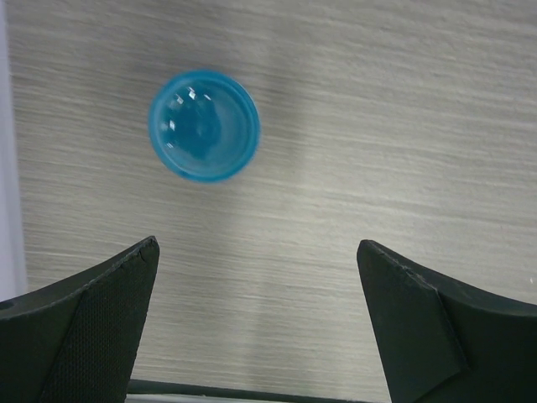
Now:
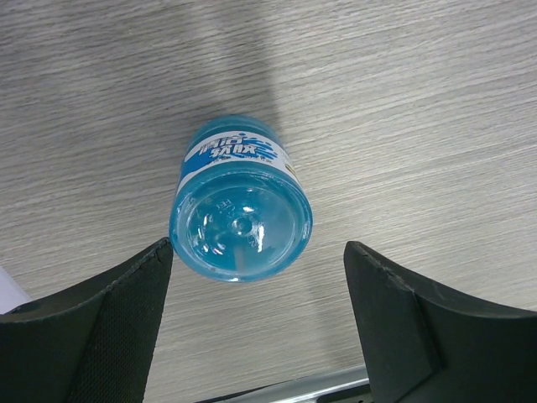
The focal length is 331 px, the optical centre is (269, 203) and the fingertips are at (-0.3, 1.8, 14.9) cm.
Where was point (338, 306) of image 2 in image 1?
[276, 312]
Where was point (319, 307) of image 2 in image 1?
[258, 306]
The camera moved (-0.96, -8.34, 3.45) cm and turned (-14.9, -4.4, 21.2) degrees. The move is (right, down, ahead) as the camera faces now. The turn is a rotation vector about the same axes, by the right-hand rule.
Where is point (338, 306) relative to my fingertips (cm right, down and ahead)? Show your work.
In image 1: (276, 312)
Lens distortion: small
With the camera's turn undone = (276, 312) rotated by (14.9, 4.4, -21.2) degrees = (322, 211)
Shift in y = 211 - 306 = -95 px
Pixels from centre = 211 - 203 = 8 px
Depth = (focal length · move down - pixels from centre · move ahead) / shift = (331 · (-8.34) - 8 · 3.45) / (-95) = (-2760.54 - 27.6) / (-95) = -2788.14 / (-95) = 29.3 cm
Right of the camera = (x - centre x) · depth / focal length = (338 - 269) · 29.3 / 331 = 6.1 cm
Down from the camera = (y - centre y) · depth / focal length = (306 - 203) · 29.3 / 331 = 9.1 cm
From the fingertips = (right, down, depth) - fingertips = (6.1, 9.1, 29.3) - (-0.3, 1.8, 14.9) = (6.4, 7.3, 14.4) cm
Would closing now pinch that exact spot? no
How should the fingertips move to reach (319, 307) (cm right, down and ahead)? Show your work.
In image 1: (258, 306)
Lens distortion: small
With the camera's turn undone = (258, 306) rotated by (14.9, 4.4, -21.2) degrees = (304, 211)
Shift in y = 211 - 307 = -96 px
Pixels from centre = 211 - 203 = 8 px
Depth = (focal length · move down - pixels from centre · move ahead) / shift = (331 · (-8.34) - 8 · 3.45) / (-96) = (-2760.54 - 27.6) / (-96) = -2788.14 / (-96) = 29.0 cm
Right of the camera = (x - centre x) · depth / focal length = (319 - 269) · 29.0 / 331 = 4.4 cm
Down from the camera = (y - centre y) · depth / focal length = (307 - 203) · 29.0 / 331 = 9.1 cm
From the fingertips = (right, down, depth) - fingertips = (4.4, 9.1, 29.0) - (-0.3, 1.8, 14.9) = (4.7, 7.3, 14.1) cm
Would closing now pinch that exact spot? no
